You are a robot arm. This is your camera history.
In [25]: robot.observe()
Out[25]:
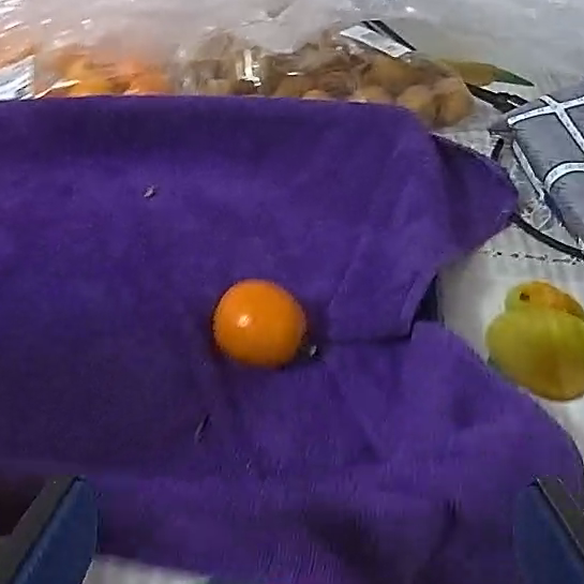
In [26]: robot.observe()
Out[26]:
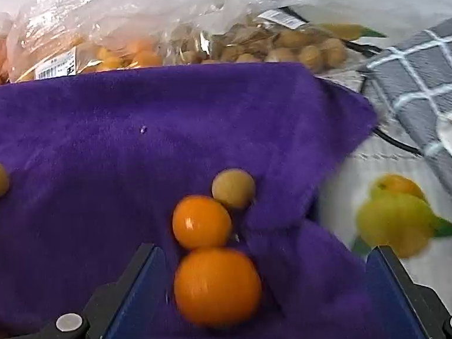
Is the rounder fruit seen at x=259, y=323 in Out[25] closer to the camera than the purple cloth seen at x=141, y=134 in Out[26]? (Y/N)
Y

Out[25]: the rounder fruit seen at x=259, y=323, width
Around 34 mm

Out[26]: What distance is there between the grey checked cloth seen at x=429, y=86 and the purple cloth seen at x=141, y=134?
Around 220 mm

